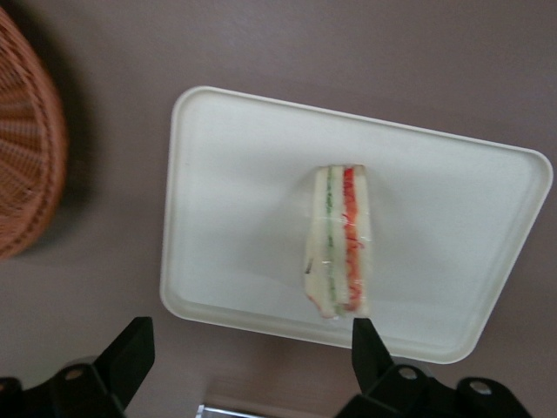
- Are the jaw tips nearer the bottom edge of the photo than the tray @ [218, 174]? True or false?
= True.
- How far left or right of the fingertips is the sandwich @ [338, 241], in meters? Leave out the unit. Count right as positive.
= 0.064
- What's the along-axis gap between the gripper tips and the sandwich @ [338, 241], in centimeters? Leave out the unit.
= 14.0
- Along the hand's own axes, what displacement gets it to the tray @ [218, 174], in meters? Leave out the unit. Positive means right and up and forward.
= (-0.051, 0.060, 0.201)
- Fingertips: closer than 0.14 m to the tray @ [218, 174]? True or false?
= False.
